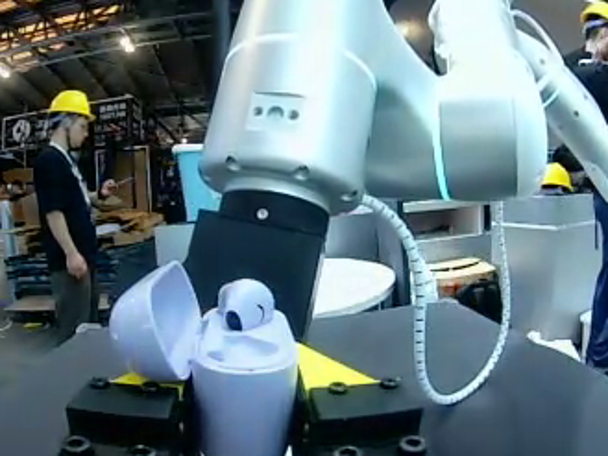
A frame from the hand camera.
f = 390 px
the spot at column 553, row 200 distance to camera = 1.68 meters
direct distance the spot at column 176, row 235–the spot at column 328, row 312 = 0.78 meters
the spot at column 328, row 312 distance to camera = 0.79 meters
estimated 3D distance, the spot at column 10, row 250 to the spot at column 398, row 54 = 3.83 meters
camera proximity the spot at column 568, row 290 vs the spot at column 10, row 250 = the spot at column 568, row 290
camera-nearest of the spot at column 56, row 383 and the spot at column 398, row 54 = the spot at column 398, row 54
the spot at column 176, row 235 z distance from camera = 1.36 meters
